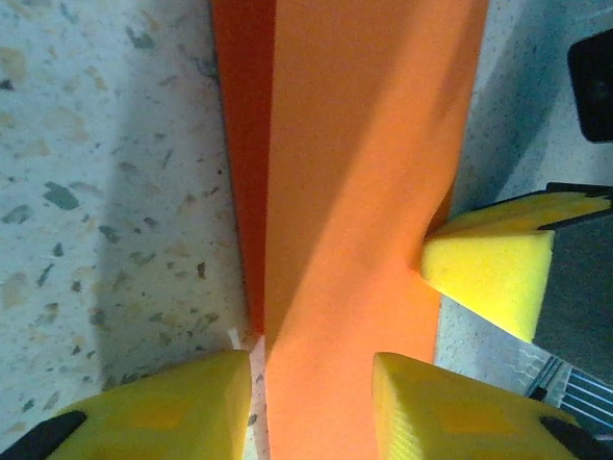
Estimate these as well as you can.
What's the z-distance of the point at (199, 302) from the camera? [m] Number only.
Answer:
0.082
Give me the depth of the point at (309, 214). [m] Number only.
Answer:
0.097
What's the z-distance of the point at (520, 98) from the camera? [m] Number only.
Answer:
0.177
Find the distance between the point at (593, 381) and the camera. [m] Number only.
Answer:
0.600
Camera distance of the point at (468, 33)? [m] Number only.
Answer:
0.124
